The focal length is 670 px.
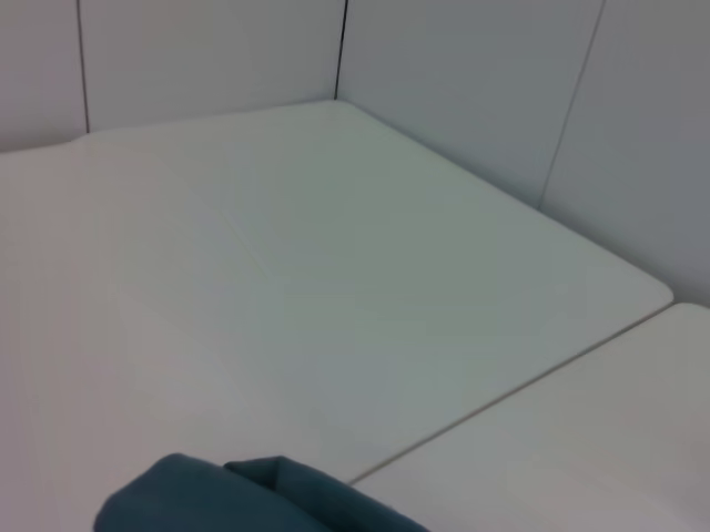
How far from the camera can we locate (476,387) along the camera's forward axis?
21.30 inches

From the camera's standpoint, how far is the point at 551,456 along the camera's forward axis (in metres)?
0.490

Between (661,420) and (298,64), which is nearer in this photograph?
(661,420)

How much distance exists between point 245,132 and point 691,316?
0.575m

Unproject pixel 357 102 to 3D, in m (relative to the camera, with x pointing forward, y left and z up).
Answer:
(1.029, -0.015, 0.256)

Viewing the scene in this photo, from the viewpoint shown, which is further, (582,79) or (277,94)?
(277,94)

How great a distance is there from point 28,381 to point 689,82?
2.122 ft

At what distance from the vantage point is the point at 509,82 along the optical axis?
2.704 feet

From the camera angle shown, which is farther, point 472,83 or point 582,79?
point 472,83

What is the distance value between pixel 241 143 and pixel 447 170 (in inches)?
10.65

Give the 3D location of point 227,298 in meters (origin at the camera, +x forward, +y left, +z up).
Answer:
(0.597, 0.106, -0.025)

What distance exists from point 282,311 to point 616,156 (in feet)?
1.373

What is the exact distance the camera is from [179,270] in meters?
0.621

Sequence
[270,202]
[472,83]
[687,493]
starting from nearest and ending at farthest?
[687,493] → [270,202] → [472,83]

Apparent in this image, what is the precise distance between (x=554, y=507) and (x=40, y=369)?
37.3cm

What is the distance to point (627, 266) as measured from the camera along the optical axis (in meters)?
0.740

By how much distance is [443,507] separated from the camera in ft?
1.445

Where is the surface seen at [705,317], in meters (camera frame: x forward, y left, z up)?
(0.672, -0.351, -0.046)

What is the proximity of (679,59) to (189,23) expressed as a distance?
21.96 inches

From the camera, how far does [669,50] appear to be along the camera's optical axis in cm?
67.5

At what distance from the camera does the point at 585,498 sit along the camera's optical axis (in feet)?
1.514

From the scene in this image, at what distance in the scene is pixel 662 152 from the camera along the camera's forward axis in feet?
2.324

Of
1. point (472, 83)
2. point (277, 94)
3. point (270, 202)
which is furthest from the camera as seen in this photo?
point (277, 94)
